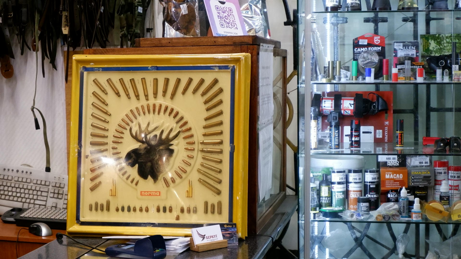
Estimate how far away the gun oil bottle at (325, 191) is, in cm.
290.5
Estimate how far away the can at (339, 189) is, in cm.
293.0
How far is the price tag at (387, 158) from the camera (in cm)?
291.0
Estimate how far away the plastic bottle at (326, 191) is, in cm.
290.5
